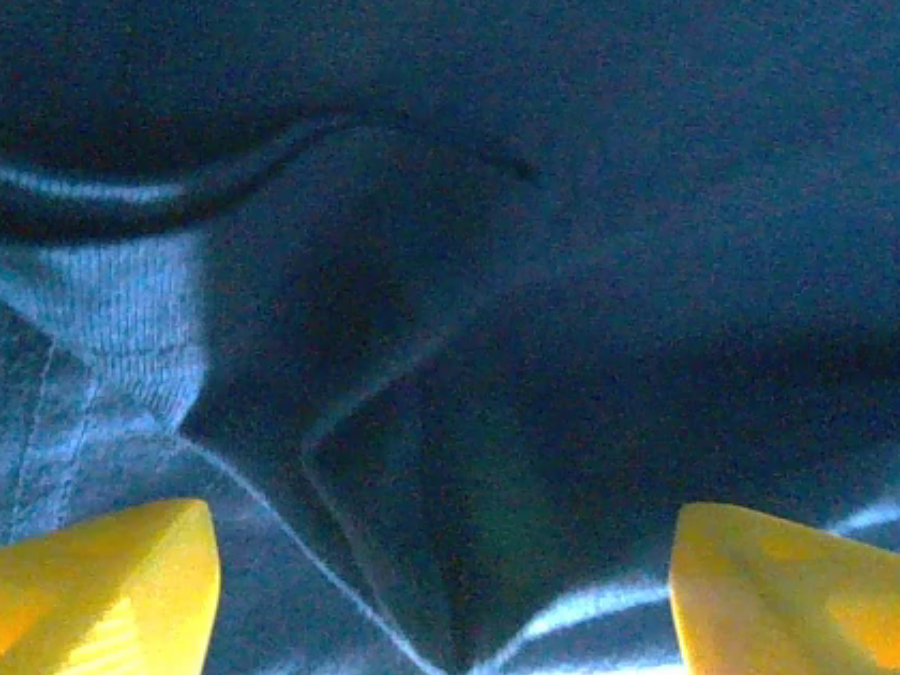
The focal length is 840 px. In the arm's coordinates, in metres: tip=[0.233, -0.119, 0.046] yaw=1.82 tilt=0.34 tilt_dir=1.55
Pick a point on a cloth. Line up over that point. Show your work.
Cloth: pixel (453, 153)
Spot straight below the gripper: (379, 387)
Gap right in the picture: about 0.013 m
Gap up in the picture: about 0.031 m
Picture right, in the arm's axes = (cos(yaw), sin(yaw)) = (cos(1.82), sin(1.82)) = (-0.247, 0.969)
Picture up, in the arm's axes = (-sin(yaw), cos(yaw)) = (-0.969, -0.247)
Move = gap right * picture right + gap up * picture up = 0.013 * (-0.247, 0.969) + 0.031 * (-0.969, -0.247) = (-0.033, 0.005) m
New position = tip + move = (0.233, -0.119) + (-0.033, 0.005) = (0.200, -0.114) m
Length of the move = sqrt((-0.033)^2 + 0.005^2) = 0.033 m
Lined up before the move (within 0.02 m)? 0.033 >= 0.02, so no
